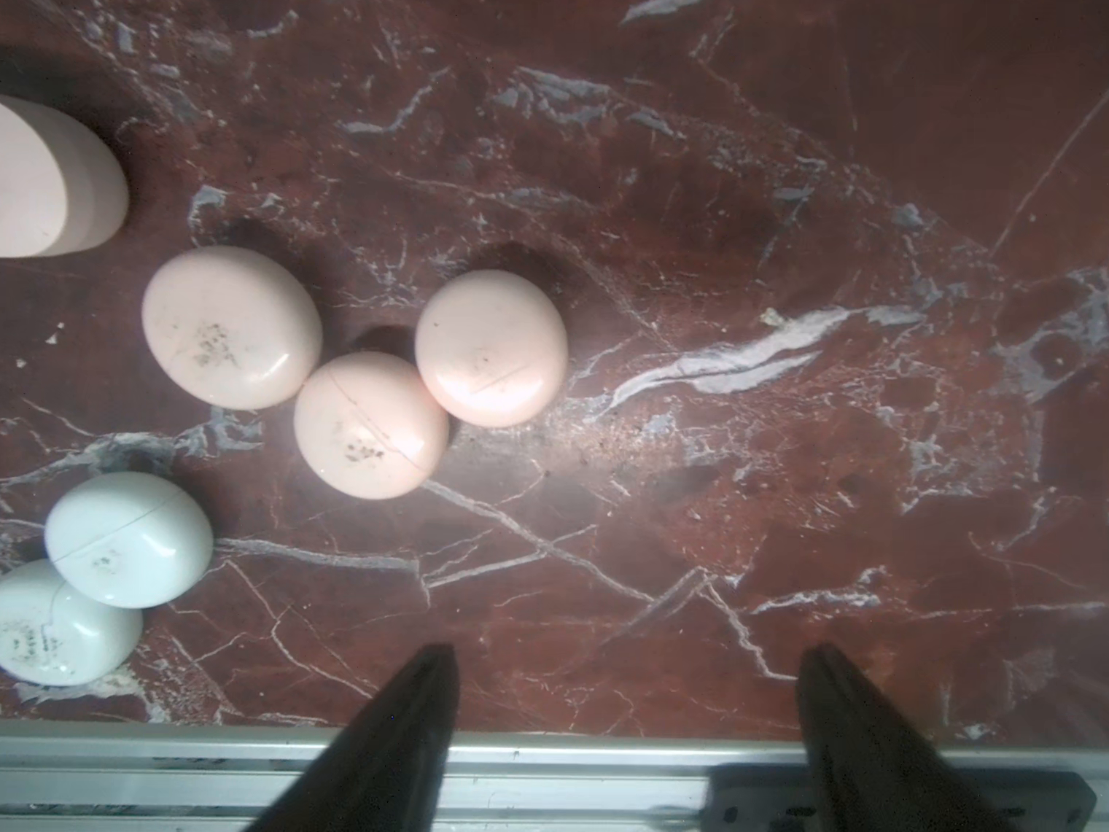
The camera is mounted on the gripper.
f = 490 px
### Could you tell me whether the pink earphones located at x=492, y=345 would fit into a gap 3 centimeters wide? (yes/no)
No

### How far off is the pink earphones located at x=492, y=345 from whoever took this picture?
Approximately 156 millimeters.

